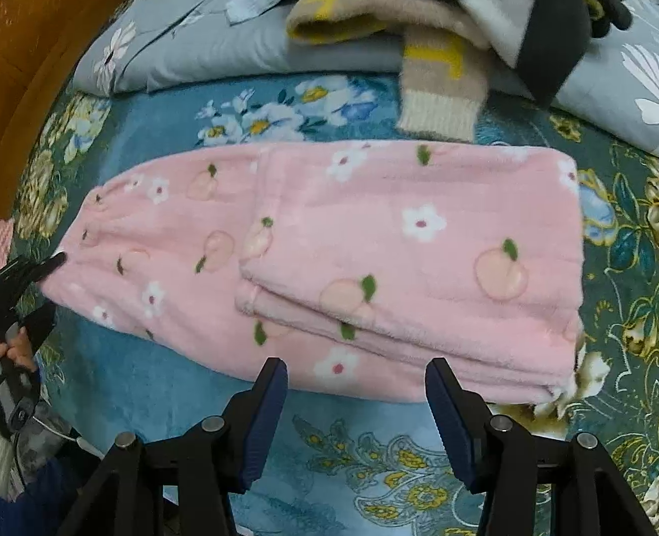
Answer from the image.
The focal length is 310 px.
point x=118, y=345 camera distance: 32.2 cm
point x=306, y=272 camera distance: 21.7 cm
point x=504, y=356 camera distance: 18.5 cm
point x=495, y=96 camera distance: 26.1 cm
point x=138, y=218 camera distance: 31.2 cm
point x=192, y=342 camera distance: 26.5 cm
